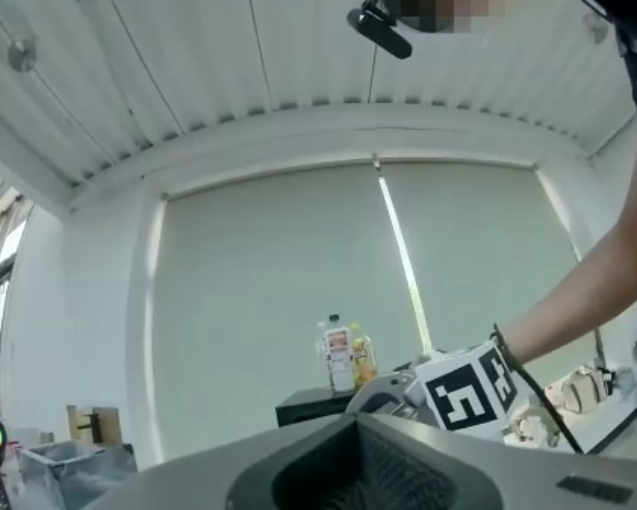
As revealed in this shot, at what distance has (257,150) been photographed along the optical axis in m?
1.730

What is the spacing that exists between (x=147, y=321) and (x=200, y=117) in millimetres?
1532

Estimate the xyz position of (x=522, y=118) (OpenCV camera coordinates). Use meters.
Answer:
(1.920, -1.474, 1.657)

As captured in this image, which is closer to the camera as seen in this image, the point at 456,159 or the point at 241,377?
the point at 241,377

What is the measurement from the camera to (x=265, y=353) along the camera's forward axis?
123.7 cm

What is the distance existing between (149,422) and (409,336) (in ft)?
5.565

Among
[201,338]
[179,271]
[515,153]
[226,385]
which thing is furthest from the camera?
[515,153]

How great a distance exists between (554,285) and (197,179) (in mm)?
2949

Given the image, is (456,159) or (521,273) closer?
(521,273)

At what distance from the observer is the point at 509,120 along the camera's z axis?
1673mm

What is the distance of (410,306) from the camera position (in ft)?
4.207

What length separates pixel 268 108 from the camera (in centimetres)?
169.1

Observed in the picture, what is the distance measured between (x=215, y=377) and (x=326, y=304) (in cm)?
80.1

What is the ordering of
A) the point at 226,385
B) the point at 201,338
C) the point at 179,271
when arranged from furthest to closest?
1. the point at 179,271
2. the point at 201,338
3. the point at 226,385

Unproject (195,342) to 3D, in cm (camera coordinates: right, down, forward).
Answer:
(-78.3, 51.8, 129.8)

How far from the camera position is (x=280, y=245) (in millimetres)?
1533

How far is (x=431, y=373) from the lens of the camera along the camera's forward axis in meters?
0.170

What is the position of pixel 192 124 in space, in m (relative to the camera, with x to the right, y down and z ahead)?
(-0.996, -1.055, 1.678)

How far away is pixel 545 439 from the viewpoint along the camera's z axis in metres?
0.626

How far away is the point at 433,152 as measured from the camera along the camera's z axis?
173.6 centimetres

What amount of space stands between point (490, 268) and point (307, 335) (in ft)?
4.377

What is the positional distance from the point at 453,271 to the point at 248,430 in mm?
1614

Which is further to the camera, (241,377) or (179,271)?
(179,271)
